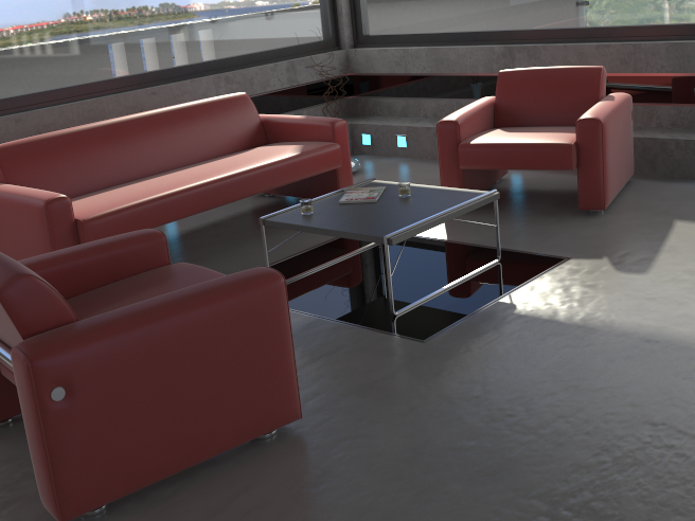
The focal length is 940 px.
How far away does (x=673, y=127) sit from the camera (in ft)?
24.0

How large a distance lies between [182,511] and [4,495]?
2.43 ft

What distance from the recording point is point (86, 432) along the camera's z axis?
3.21 meters

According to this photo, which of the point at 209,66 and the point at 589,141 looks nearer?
the point at 589,141

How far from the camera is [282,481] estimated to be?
344 cm

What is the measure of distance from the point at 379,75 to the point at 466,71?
1032mm

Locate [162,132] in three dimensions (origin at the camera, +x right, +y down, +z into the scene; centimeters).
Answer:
(-134, -93, 678)

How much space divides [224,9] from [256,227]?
8.20ft

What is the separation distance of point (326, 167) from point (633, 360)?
3.28 metres

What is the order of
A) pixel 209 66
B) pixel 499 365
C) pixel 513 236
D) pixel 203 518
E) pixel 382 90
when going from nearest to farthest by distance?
pixel 203 518 < pixel 499 365 < pixel 513 236 < pixel 209 66 < pixel 382 90

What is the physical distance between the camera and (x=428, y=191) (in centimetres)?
563

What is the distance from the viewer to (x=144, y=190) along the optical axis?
5.97 metres

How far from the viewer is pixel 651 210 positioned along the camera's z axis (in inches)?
247

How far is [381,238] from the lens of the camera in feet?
15.7

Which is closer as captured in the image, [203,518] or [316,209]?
[203,518]

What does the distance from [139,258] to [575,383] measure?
2.01m

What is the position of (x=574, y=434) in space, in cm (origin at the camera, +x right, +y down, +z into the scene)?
(85, 65, 356)

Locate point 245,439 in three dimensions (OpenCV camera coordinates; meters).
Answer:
(-0.39, 0.69, 3.64)

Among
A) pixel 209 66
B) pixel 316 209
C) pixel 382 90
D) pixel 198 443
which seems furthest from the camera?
pixel 382 90

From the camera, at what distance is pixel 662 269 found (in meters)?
5.17

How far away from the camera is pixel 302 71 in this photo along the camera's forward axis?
350 inches

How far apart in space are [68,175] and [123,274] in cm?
220

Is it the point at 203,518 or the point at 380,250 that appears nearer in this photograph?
the point at 203,518
